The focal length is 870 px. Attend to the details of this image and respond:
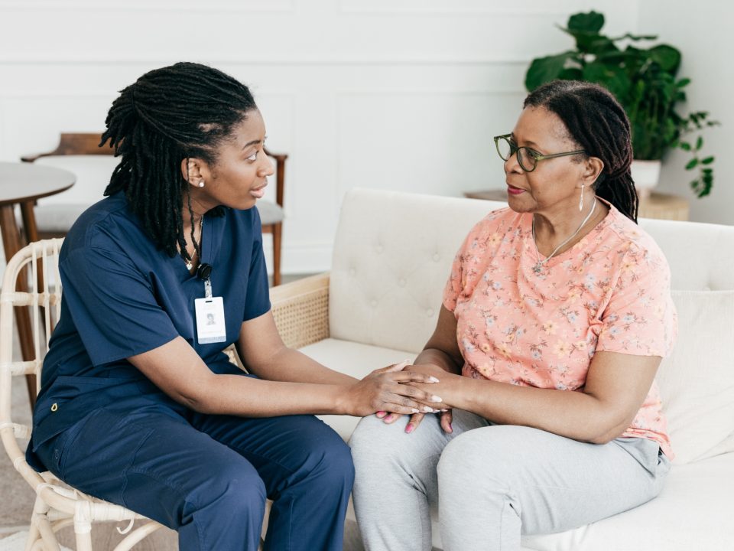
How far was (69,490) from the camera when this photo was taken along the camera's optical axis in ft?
4.97

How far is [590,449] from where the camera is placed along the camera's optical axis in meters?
1.50

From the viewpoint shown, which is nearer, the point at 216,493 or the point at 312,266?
the point at 216,493

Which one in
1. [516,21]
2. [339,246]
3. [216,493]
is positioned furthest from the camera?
[516,21]

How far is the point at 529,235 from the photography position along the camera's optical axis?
1.67 meters

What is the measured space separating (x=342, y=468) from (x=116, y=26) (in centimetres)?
313

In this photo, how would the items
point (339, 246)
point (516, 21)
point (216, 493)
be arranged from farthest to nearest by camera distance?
1. point (516, 21)
2. point (339, 246)
3. point (216, 493)

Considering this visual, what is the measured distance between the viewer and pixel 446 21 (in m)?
4.40

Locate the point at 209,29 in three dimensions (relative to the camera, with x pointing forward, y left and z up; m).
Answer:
(4.13, 0.74, 1.16)

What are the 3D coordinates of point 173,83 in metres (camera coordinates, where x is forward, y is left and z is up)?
(1.51, 0.33, 0.33)

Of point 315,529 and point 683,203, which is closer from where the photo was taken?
point 315,529

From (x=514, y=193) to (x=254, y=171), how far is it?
0.47 meters

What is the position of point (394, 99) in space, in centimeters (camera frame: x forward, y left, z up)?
(443, -14, 89)

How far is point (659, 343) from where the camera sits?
1.47m

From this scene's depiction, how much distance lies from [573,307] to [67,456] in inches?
35.8

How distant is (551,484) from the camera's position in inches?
57.0

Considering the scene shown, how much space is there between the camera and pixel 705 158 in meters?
4.11

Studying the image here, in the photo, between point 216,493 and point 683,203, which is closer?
point 216,493

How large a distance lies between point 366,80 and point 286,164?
0.58m

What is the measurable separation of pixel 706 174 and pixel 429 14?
1.54m

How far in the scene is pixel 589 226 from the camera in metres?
1.60

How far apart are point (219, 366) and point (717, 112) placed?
10.3ft

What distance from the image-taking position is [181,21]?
13.4ft
